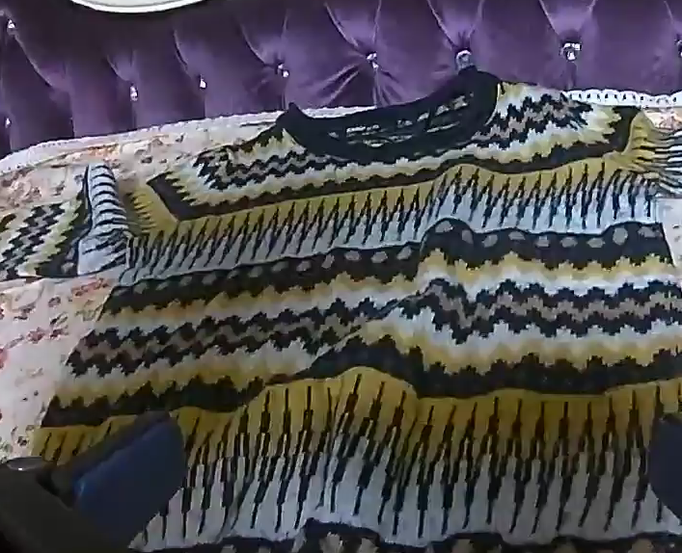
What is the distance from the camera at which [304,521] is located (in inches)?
11.75

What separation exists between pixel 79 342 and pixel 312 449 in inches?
7.85

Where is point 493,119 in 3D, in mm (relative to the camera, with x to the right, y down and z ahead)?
(124, -129, 570)

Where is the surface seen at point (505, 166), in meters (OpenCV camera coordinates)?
(0.122, -0.082, 0.518)

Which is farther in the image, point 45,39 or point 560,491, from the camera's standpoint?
point 45,39

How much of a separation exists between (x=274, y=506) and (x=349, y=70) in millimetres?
455

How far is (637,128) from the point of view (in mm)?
510

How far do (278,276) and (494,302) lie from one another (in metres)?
0.148

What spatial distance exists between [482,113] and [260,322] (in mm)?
278

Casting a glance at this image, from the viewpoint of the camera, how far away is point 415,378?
346 millimetres

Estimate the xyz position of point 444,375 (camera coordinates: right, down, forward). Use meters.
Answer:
(0.051, 0.049, 0.350)

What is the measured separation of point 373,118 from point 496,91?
0.373ft

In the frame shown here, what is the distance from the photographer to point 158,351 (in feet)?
1.394

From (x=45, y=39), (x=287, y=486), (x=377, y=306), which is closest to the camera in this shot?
(x=287, y=486)

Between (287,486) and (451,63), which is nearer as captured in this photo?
(287,486)

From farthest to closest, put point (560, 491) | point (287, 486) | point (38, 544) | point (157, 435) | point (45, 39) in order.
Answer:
point (45, 39) > point (287, 486) > point (560, 491) > point (157, 435) > point (38, 544)

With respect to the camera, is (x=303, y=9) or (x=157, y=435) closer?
(x=157, y=435)

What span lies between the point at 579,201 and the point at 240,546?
30.2 centimetres

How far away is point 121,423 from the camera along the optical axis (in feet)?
1.230

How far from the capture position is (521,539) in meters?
0.262

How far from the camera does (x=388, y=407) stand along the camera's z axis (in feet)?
1.088

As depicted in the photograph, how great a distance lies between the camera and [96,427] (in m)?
0.385

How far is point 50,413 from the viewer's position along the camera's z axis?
400 millimetres
